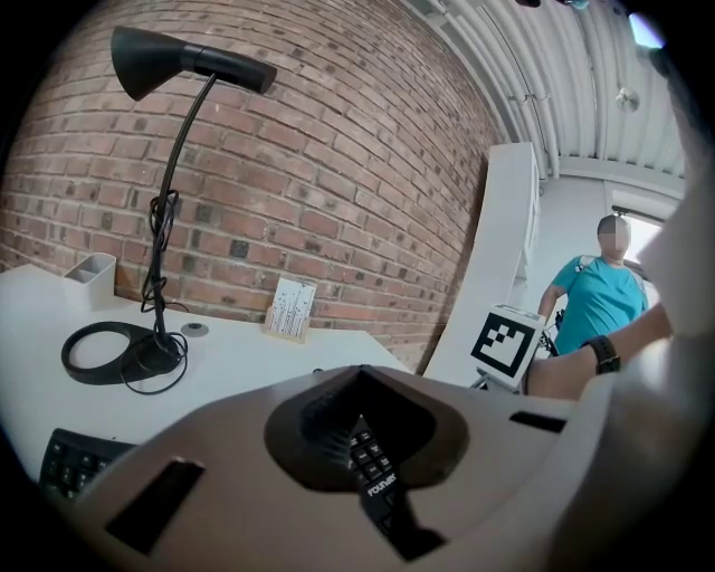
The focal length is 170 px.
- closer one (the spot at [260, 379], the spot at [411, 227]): the spot at [260, 379]
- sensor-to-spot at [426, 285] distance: 75.2cm
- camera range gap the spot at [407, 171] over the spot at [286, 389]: 45.0cm
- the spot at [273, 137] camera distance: 29.9cm
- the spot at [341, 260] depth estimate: 49.2cm
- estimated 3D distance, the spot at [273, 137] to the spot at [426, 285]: 77.3cm
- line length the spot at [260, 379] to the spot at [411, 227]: 63.7cm
